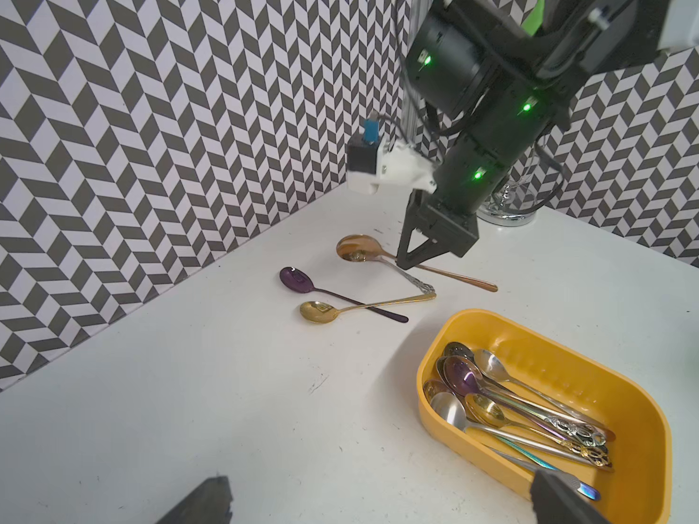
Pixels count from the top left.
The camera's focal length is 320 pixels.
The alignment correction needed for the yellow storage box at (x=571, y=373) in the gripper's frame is 0.25 m to the right and 0.16 m down.
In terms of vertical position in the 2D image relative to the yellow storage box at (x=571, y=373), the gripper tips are further down.
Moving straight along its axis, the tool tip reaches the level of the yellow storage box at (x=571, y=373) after 0.24 m.
